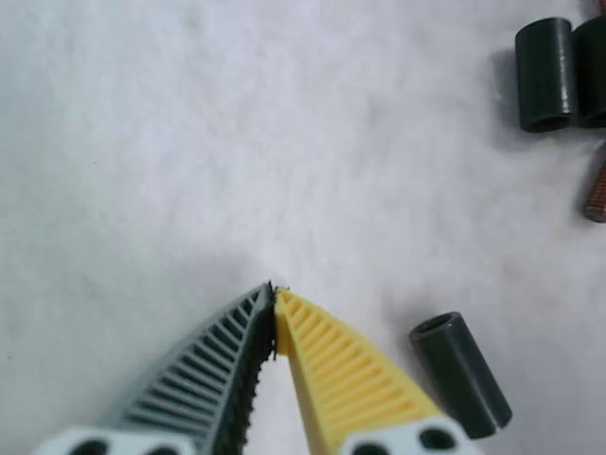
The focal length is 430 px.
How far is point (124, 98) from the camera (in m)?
0.150
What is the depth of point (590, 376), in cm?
14.3
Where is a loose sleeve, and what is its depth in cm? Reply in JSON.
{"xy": [459, 374], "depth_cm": 12.8}
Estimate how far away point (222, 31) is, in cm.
15.5
